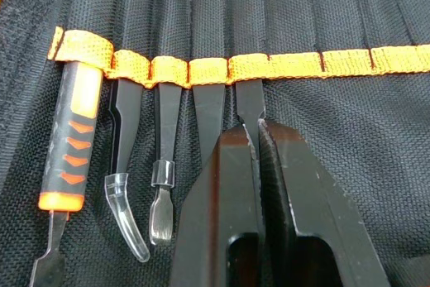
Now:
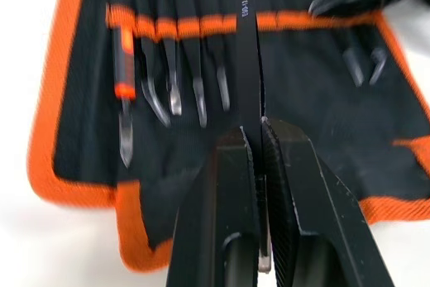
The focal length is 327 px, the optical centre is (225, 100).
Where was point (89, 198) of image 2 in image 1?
out of view
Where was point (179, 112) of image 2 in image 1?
[165, 239]
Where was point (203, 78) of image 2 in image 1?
hidden
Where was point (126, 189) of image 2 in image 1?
out of view
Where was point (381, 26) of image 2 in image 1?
out of view
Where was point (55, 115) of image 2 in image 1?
out of view
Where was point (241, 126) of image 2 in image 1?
on the gripper
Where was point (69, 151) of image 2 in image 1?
out of view
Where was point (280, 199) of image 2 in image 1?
on the gripper
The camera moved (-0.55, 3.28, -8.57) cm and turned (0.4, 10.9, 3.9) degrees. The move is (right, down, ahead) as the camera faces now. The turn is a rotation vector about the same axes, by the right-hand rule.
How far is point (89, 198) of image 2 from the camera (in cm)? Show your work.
In image 1: out of view, so can't triangulate
Depth ~ 14.1 cm
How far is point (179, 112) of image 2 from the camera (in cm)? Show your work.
In image 1: (165, 239)
Lens distortion: small
With the camera's turn undone = (165, 239) rotated by (-0.4, -10.9, -3.9) degrees = (108, 255)
Disparity in y = 255 - 112 = 143 px
Pixels from centre = 255 - 100 = 155 px
Depth = (focal length * move down - pixels from centre * move ahead) / disparity = (327 * 3.28 - 155 * (-8.57)) / 143 = (1072.56 - (-1328.35)) / 143 = 2400.91 / 143 = 16.8 cm
